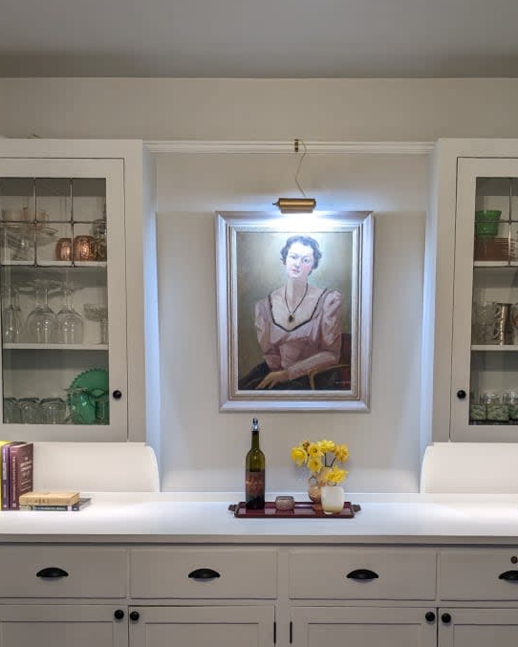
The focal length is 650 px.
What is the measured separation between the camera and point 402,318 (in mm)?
2714

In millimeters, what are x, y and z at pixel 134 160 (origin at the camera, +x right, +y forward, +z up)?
(-459, 2510, 601)

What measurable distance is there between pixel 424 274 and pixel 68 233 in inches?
56.2

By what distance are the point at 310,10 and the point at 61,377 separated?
5.15 ft

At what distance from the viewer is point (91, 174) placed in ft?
8.29

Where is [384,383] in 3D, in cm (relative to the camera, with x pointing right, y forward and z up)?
(53, 271, -25)

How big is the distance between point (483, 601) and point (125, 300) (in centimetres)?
169

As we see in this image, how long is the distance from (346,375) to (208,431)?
63 centimetres

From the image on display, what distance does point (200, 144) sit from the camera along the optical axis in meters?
2.73

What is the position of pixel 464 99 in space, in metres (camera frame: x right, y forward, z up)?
(0.83, 2.69, 0.90)

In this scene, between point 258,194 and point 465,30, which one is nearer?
point 465,30

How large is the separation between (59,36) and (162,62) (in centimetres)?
38

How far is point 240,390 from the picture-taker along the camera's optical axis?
273cm

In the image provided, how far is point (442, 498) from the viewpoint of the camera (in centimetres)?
266

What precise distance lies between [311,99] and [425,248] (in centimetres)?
76

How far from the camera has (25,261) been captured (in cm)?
258

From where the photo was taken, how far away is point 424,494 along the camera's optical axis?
2660 millimetres

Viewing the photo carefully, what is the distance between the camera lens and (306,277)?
2.72 m

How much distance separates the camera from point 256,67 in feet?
8.62
